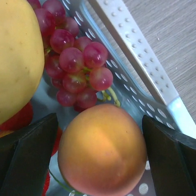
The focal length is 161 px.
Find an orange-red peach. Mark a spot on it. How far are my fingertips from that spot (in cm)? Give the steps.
Where the fingertips would meet: pixel (99, 116), depth ≈ 14.9 cm
Orange-red peach: pixel (101, 151), depth ≈ 10.1 cm
Ahead = object depth − fingertip depth = 10.1 − 14.9 = -4.8 cm
Right of the fingertips ≈ 0.2 cm
Down from the fingertips ≈ 1.7 cm
Distance = √(ahead² + right² + down²) = √((-4.8)² + 0.2² + 1.7²) = 5.1 cm
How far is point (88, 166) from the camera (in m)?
0.100
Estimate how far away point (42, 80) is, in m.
0.158
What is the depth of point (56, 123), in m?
0.141
